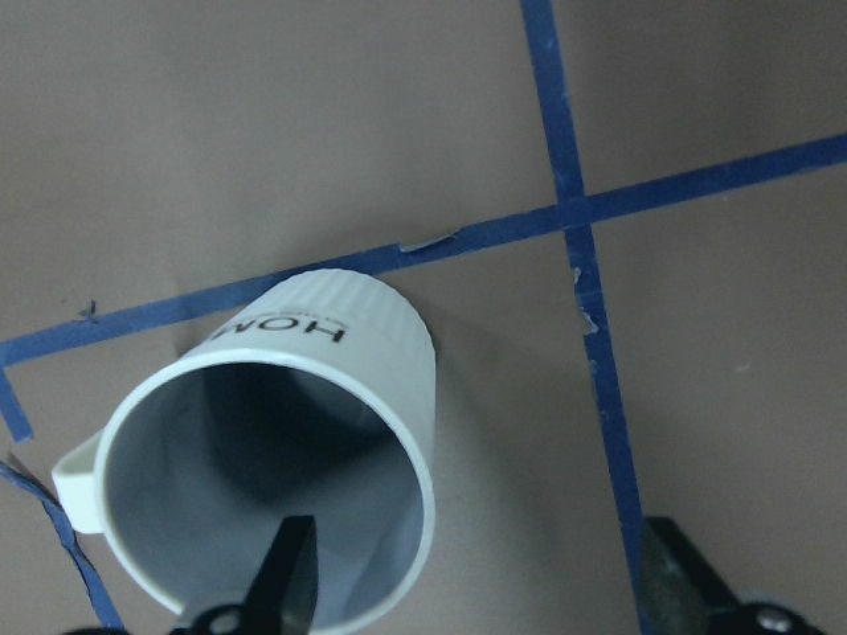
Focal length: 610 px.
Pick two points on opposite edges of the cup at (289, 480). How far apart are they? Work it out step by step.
Physical span ≈ 8.0 cm
Opposite edges: (194, 349), (385, 611)
Span in the image = √((385 - 194)² + (611 - 349)²) = 324 px
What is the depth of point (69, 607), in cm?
28.4
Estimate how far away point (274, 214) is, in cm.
22.5
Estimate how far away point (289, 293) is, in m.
0.195
